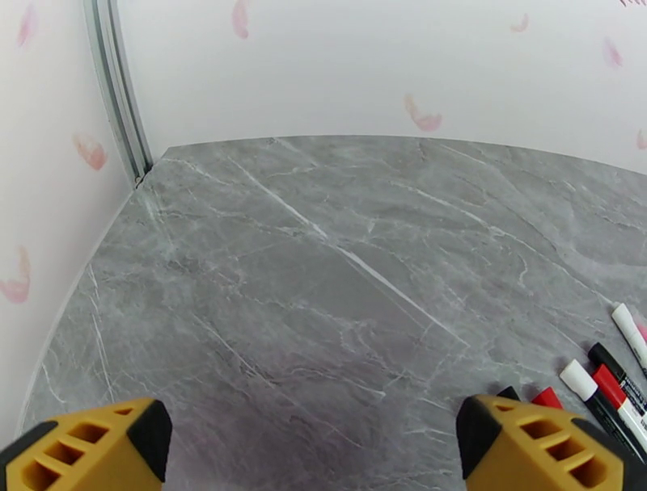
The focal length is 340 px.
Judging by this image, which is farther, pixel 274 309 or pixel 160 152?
pixel 160 152

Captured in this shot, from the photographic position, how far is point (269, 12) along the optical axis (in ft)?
1.03

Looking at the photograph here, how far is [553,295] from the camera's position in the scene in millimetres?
227

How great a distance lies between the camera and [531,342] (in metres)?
0.20

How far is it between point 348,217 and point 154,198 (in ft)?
0.72

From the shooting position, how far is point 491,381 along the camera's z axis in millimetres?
184

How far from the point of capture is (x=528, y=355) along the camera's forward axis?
0.19m

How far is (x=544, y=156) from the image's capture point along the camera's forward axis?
400mm

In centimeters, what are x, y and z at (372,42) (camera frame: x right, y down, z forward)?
(6.7, -25.2, 33.8)

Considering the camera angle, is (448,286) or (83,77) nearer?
(448,286)

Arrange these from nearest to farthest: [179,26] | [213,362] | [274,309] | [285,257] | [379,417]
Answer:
[379,417], [213,362], [274,309], [285,257], [179,26]

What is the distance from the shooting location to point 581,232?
28.0 centimetres

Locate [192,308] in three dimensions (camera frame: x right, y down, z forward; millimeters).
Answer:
(-92, 40, 238)

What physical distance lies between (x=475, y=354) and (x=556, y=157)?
1.294ft

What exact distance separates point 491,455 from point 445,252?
21.7cm

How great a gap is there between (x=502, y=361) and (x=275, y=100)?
38.2 centimetres

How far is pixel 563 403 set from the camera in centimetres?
16.2
